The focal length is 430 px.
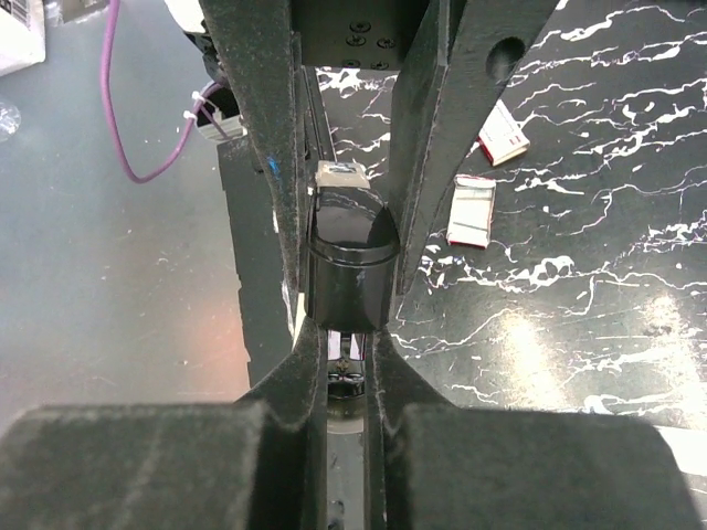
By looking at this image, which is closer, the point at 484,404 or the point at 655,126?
the point at 484,404

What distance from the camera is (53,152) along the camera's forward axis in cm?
59.0

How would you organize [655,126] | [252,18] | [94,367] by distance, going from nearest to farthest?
1. [252,18]
2. [655,126]
3. [94,367]

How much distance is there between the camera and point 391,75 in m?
0.51

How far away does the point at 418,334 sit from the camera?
16.83 inches

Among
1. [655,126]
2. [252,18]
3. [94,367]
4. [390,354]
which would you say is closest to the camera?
[252,18]

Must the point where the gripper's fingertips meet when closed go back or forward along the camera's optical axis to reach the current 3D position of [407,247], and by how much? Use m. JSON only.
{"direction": "back", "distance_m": 0.020}

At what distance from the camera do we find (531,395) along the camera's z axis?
1.287 feet

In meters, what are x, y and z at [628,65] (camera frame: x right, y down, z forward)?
(0.287, -0.214, 0.449)

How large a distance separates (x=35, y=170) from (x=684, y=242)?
77.7 cm

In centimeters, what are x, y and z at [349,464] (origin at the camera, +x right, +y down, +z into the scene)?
(-0.4, 18.7, 41.3)

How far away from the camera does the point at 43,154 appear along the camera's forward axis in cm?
59.4

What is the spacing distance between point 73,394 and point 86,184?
0.27 meters

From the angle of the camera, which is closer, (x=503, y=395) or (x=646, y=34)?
(x=503, y=395)

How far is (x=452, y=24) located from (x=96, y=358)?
54.3cm

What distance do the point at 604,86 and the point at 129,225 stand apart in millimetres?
564

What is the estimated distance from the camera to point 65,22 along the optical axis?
2.126 ft

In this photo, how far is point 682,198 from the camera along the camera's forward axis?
16.00 inches

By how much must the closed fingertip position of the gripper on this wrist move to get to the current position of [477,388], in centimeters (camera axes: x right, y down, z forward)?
(11.7, 9.1, 25.5)

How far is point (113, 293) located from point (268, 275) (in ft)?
0.66

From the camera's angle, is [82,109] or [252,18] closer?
[252,18]

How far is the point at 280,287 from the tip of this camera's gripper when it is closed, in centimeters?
33.0

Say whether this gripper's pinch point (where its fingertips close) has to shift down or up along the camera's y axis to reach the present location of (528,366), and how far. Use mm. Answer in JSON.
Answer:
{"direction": "down", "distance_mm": 70}

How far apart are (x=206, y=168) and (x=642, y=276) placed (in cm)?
48.5

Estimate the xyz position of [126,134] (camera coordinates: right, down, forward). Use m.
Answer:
(-0.301, -0.179, 0.569)

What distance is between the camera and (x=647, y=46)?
1.474 feet

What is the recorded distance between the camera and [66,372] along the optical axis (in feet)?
1.66
